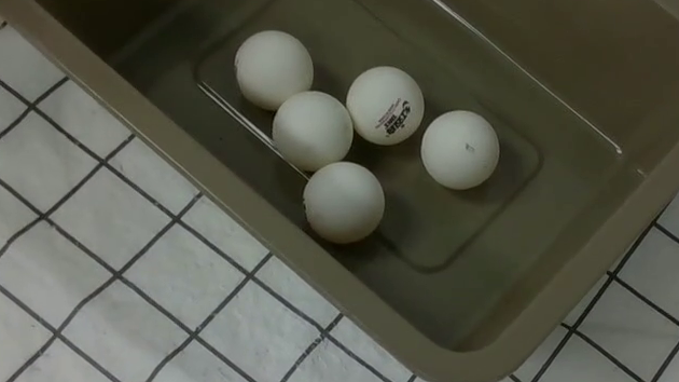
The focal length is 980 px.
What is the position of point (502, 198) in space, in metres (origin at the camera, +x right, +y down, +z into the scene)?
(0.087, 0.003, 0.516)

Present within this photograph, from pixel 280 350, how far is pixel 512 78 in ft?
0.664

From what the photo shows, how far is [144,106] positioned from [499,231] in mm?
190

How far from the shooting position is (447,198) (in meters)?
0.514

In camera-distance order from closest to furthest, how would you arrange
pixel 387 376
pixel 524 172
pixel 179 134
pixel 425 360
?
pixel 425 360
pixel 179 134
pixel 387 376
pixel 524 172

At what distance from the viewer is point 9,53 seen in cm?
54.6

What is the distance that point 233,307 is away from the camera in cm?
48.7

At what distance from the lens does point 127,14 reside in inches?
21.31

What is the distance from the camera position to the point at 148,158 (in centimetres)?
52.2

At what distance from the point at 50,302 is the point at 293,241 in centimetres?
14.9

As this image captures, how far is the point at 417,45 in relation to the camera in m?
0.557

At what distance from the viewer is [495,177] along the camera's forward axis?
52.1 cm

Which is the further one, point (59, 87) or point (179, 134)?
point (59, 87)

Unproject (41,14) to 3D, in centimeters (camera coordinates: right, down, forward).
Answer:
(-12.8, -7.6, 45.1)

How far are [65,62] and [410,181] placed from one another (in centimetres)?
17.8

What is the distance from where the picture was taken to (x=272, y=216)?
1.335 feet

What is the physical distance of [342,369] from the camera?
47.3 centimetres

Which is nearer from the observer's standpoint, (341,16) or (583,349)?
(583,349)

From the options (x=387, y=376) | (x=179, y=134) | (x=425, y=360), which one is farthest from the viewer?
(x=387, y=376)

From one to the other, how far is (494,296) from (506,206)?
0.052 meters

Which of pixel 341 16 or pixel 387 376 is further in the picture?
pixel 341 16

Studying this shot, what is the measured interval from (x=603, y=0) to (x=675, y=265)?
14.3 centimetres

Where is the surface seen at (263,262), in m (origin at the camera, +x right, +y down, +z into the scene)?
(-0.038, 0.036, 0.497)
